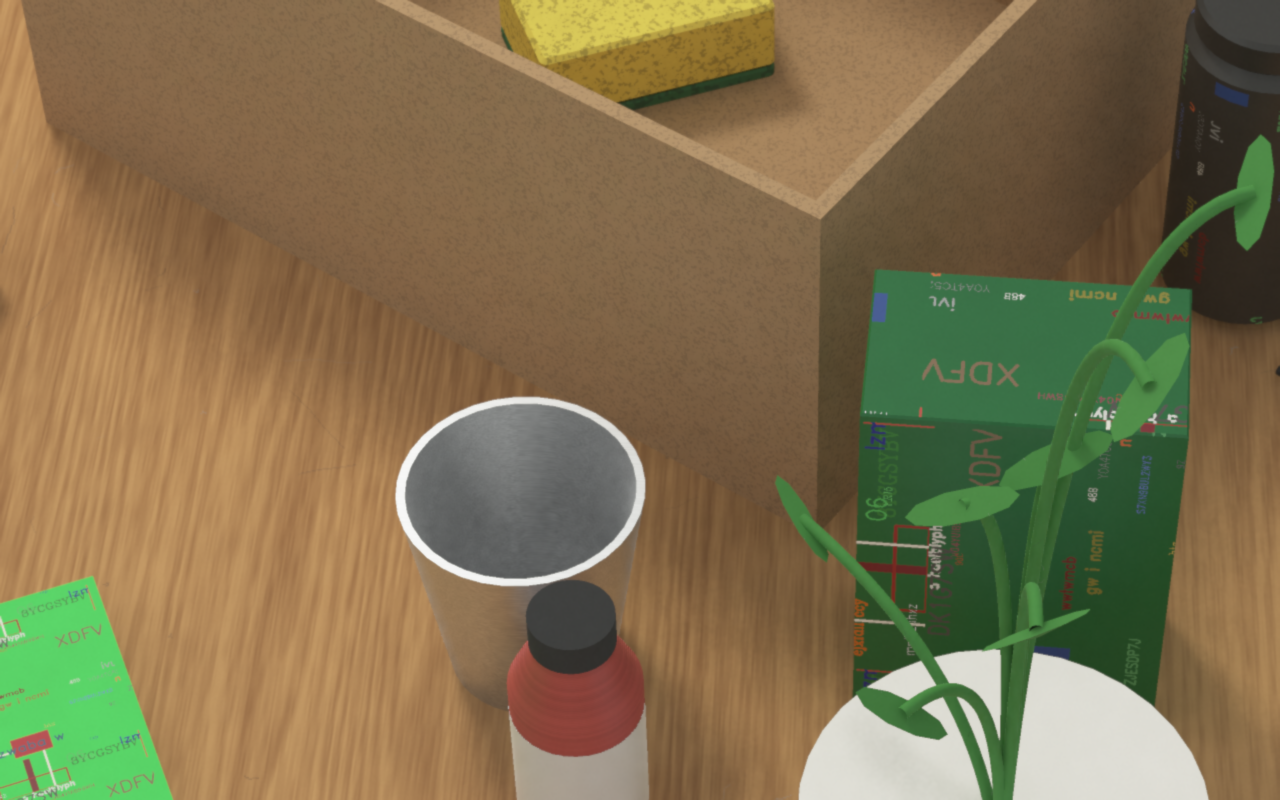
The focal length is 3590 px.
the cup @ <516, 522> / the bottle @ <577, 701> distance: 14cm.
the box @ <975, 418> distance from lens: 118cm.
farther from viewpoint the point at <673, 455> vs the bottle @ <577, 701>: The point at <673, 455>.
camera-to-cup @ <516, 522> distance: 133cm.
